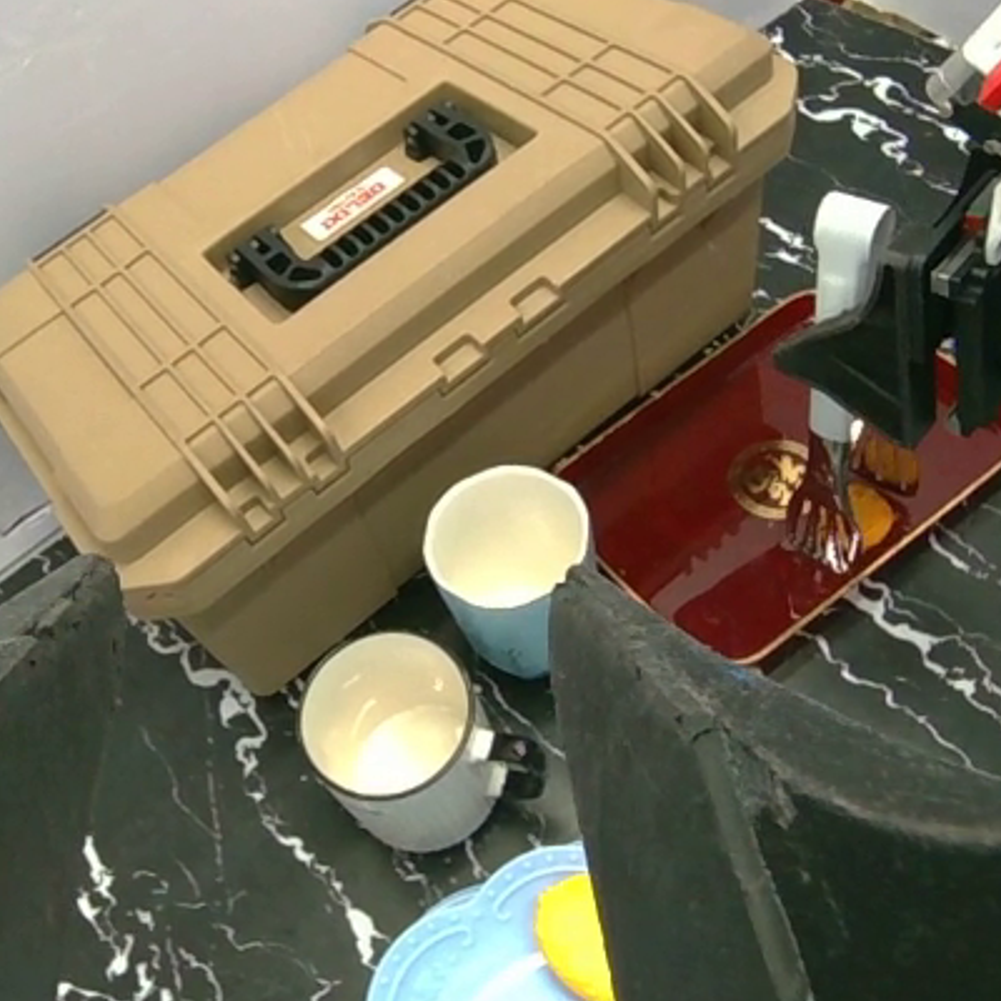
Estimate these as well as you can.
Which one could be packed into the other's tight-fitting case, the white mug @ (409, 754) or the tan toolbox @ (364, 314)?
The white mug.
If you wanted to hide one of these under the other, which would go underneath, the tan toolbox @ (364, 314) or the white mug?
The white mug.
